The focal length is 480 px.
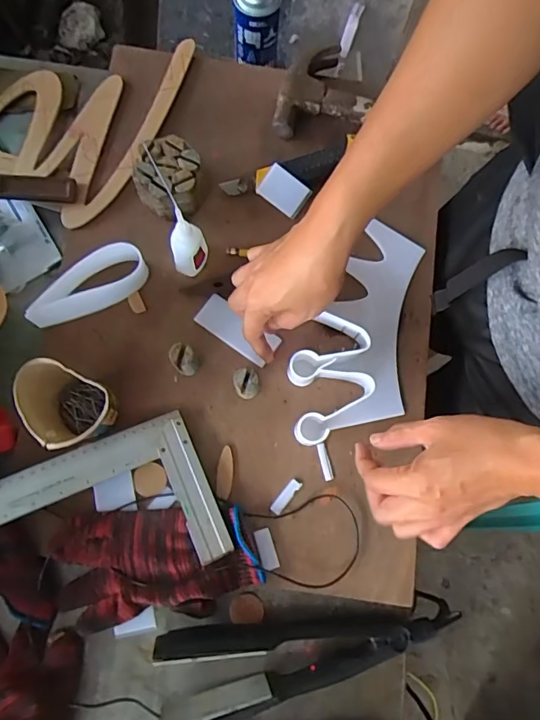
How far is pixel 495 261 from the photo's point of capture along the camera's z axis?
1.382 feet

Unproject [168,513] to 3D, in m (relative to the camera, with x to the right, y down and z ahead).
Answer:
(-0.102, 0.154, 0.481)

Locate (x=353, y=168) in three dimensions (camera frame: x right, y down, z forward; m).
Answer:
(0.062, -0.143, 0.357)

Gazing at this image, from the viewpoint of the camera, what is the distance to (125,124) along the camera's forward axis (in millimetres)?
570

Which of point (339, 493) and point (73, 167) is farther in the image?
point (73, 167)

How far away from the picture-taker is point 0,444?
19.34 inches

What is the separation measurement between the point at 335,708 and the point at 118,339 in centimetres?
44.4

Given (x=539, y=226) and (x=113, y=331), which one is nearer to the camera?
(x=539, y=226)

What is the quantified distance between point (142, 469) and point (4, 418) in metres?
0.16

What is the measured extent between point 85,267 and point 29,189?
122 mm

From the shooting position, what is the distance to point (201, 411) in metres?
0.51

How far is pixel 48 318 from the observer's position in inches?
19.66

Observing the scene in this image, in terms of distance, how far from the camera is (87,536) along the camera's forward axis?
1.517 feet

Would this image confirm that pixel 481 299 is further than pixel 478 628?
No

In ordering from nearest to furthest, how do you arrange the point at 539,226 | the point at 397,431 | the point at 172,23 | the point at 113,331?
the point at 539,226 → the point at 397,431 → the point at 113,331 → the point at 172,23

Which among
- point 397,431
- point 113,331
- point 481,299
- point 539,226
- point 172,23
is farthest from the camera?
point 172,23

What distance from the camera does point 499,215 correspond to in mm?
450

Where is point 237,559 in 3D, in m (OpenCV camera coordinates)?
(-0.031, 0.194, 0.466)

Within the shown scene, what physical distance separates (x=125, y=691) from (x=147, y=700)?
24mm

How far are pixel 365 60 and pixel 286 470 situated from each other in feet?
2.06

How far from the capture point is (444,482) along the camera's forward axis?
370 millimetres

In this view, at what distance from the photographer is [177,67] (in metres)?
0.58

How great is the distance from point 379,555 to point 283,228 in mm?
365
